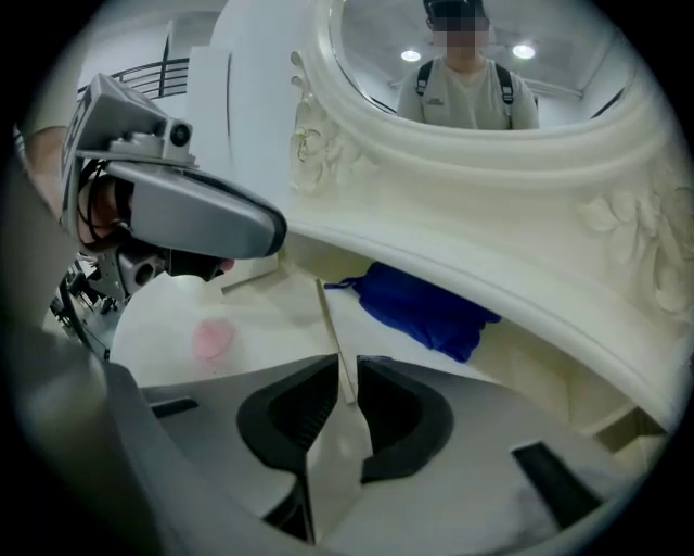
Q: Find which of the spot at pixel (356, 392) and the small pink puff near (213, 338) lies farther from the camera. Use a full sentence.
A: Comparing how far the spot at pixel (356, 392) and the small pink puff near (213, 338) are from the camera, the farther is the small pink puff near (213, 338).
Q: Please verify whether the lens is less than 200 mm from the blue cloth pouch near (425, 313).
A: Yes.
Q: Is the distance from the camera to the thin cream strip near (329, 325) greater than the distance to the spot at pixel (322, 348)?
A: Yes.
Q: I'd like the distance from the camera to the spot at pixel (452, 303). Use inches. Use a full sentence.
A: From the viewpoint of this photo, the spot at pixel (452, 303) is 5.4 in away.
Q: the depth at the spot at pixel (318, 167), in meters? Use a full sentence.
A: The spot at pixel (318, 167) sits 0.261 m from the camera.
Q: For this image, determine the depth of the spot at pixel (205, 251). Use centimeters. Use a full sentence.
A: Relative to the camera, the spot at pixel (205, 251) sits at a depth of 6.3 cm.
